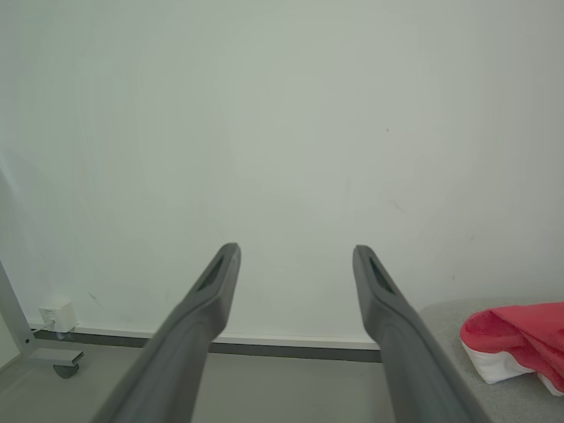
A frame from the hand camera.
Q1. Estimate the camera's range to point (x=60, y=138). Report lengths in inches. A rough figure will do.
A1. 31 in

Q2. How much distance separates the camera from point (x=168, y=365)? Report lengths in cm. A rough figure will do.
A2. 6 cm

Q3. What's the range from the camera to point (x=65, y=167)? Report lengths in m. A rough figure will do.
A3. 0.80 m

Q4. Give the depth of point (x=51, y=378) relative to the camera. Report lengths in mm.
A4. 822 mm

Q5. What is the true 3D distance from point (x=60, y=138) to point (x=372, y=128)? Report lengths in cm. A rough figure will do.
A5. 78 cm

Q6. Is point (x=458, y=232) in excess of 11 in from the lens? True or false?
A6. true

